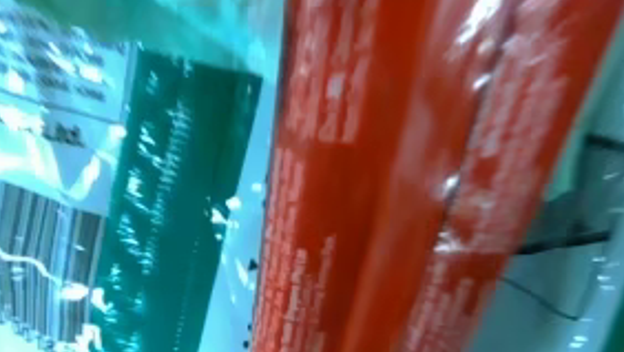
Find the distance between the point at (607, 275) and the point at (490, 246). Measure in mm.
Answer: 30 millimetres.
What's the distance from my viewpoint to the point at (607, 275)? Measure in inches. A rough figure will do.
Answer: 4 inches.
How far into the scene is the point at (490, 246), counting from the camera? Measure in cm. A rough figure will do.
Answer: 7 centimetres.
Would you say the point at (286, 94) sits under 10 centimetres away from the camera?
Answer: Yes.
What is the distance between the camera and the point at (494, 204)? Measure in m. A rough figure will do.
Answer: 0.07 metres.
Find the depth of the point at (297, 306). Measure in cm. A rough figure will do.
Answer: 8 centimetres.
